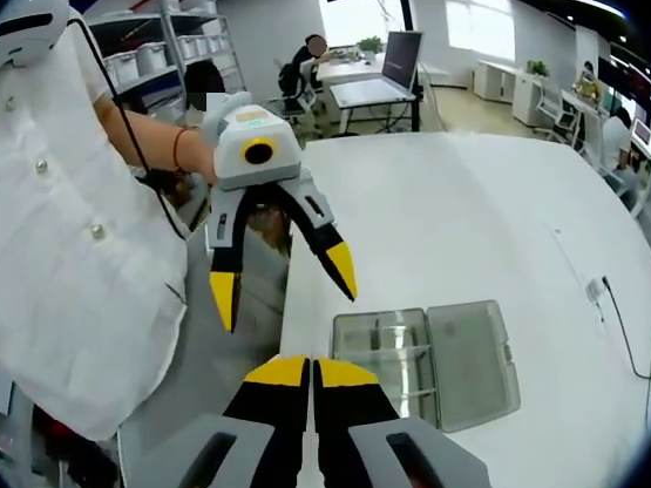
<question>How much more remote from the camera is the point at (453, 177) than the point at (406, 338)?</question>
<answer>0.230 m.</answer>
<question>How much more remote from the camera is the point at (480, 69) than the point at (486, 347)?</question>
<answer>2.712 m.</answer>
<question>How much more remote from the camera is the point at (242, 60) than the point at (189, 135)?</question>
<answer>2.402 m.</answer>
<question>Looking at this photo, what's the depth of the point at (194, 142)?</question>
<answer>0.256 m.</answer>
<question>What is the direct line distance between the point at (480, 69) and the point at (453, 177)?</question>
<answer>4.577 m.</answer>
